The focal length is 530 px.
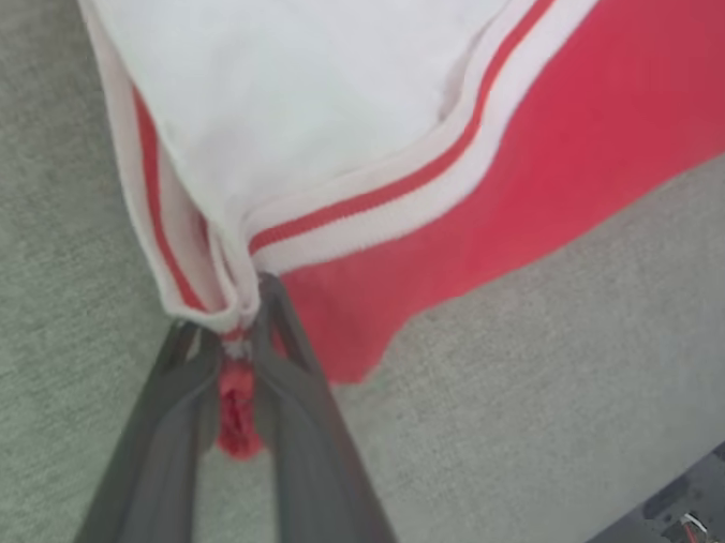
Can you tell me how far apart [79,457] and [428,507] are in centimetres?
10.0

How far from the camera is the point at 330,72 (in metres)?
0.111

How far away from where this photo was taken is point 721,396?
21.5 centimetres

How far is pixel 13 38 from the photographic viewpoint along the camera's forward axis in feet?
0.289

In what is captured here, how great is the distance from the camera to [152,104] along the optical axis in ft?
0.314

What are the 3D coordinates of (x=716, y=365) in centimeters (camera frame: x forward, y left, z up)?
(20.7, -12.2, -3.3)

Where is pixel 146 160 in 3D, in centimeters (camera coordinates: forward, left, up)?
(9.8, 4.2, 2.2)

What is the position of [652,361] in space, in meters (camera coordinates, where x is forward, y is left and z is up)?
(0.189, -0.092, -0.029)

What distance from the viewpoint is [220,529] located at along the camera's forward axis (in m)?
0.129

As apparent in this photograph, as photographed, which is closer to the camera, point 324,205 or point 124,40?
point 124,40

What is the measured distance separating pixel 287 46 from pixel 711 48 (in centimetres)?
12.0

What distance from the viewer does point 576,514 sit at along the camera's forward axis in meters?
0.195

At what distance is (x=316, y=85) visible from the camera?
110mm

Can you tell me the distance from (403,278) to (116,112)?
76 millimetres

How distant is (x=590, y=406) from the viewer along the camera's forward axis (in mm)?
181

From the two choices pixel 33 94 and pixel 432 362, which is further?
pixel 432 362

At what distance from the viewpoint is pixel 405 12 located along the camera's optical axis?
0.384 ft

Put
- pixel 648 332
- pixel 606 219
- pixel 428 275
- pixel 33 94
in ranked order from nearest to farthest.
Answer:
pixel 33 94 < pixel 428 275 < pixel 606 219 < pixel 648 332

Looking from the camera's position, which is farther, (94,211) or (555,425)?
(555,425)

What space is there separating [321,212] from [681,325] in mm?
138

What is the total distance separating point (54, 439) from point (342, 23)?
11.0 centimetres

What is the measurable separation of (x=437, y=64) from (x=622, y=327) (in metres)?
0.104

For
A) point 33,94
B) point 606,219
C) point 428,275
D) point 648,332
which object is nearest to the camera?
point 33,94
